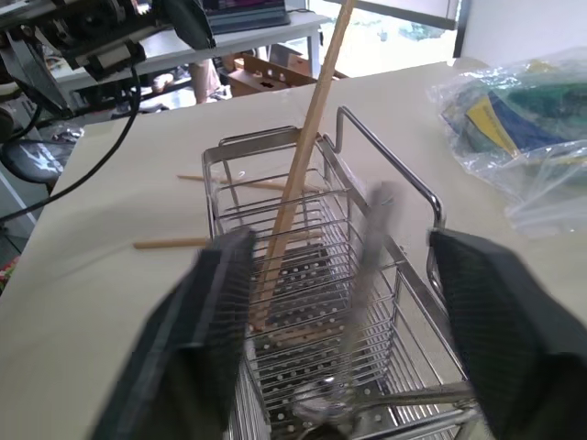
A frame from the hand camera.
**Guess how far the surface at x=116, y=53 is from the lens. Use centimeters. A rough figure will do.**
22 cm.

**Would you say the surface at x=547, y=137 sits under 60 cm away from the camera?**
yes

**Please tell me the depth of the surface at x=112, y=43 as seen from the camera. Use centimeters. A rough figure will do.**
It's roughly 21 cm from the lens.

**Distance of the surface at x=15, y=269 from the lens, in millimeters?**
I'd estimate 399 mm.

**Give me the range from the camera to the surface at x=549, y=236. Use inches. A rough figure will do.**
The surface at x=549, y=236 sits about 14 in away.

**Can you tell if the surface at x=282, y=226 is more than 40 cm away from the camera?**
no

